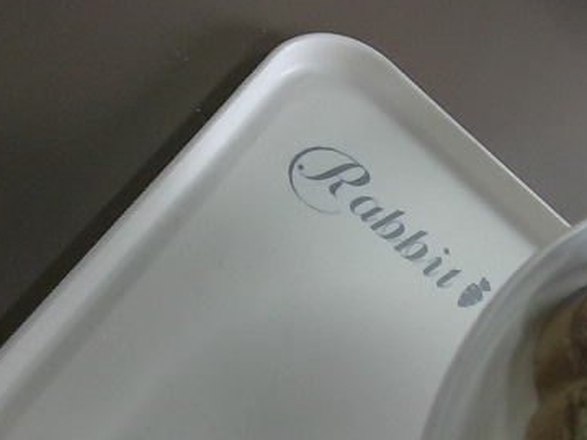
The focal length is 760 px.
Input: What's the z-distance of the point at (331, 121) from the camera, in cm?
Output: It's roughly 27.4 cm from the lens.
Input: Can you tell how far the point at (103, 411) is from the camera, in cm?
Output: Approximately 21.5 cm.
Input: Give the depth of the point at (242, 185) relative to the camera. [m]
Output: I'd estimate 0.253 m.
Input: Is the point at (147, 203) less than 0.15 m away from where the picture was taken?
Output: no
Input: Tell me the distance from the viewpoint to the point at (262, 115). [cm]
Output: It's about 26.2 cm away.
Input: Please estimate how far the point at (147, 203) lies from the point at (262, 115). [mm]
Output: 56 mm
